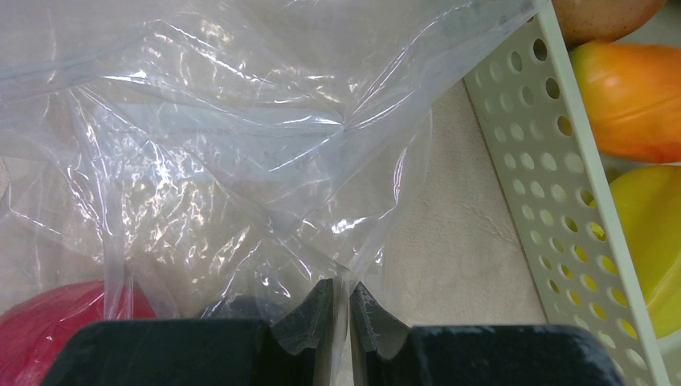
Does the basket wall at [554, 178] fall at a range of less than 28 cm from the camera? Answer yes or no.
yes

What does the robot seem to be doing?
Handling a clear plastic bag, perhaps for bagging fruit

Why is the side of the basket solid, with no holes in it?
The basket's side isn't solid; it has rows of round holes.

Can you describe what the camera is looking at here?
A dark two-fingered gripper is at a clear plastic bag that has a red object at its lower left. On the right is a pale green basket with a perforated side, holding yellow, orange and brownish items that look like fruit. Everything is over a beige surface.

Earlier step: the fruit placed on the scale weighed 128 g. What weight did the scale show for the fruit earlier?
128 g

